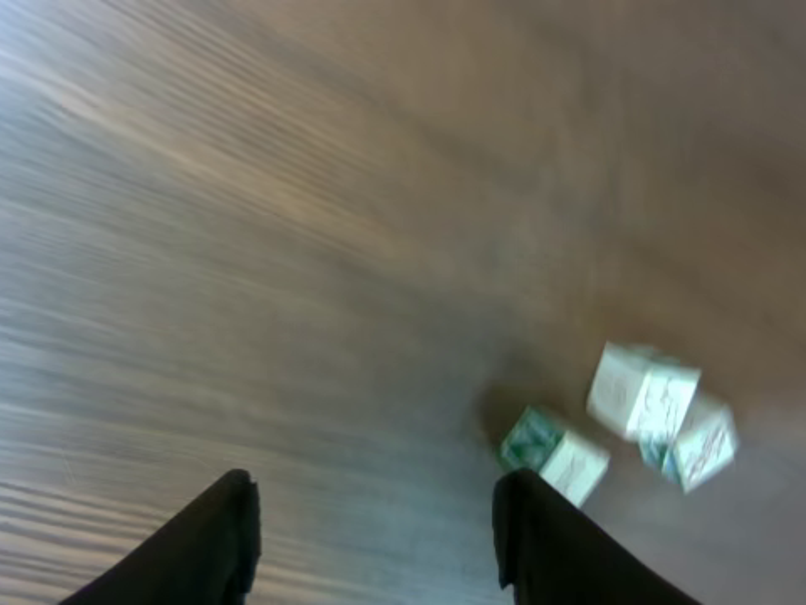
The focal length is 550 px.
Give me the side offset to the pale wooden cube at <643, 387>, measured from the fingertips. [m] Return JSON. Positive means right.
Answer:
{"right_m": 0.109}
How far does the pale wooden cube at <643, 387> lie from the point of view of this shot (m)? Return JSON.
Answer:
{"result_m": 0.229}
